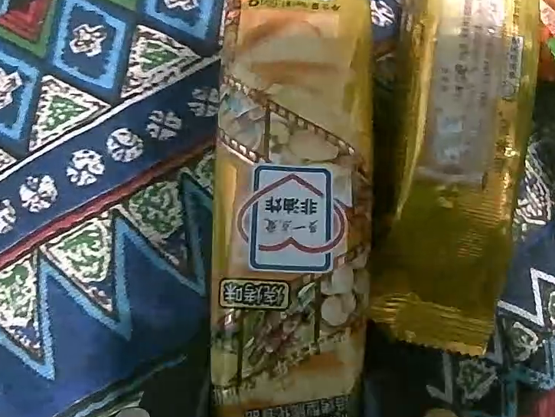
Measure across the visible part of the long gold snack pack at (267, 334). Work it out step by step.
Actual size ~ 3.2 cm
Opposite edges: (212, 332), (364, 338)
Apparent size = sqrt((364 - 212)**2 + (338 - 332)**2) = 152 px
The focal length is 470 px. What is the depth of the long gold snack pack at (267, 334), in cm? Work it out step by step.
Depth = focal length * actual size / apparent size = 470 * 3.2 / 152 = 9.9 cm
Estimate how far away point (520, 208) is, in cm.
13.7
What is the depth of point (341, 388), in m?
0.091
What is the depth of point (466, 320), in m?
0.109
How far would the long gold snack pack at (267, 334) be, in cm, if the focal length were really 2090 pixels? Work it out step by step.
Depth = focal length * actual size / apparent size = 2090 * 3.2 / 152 = 44.0 cm
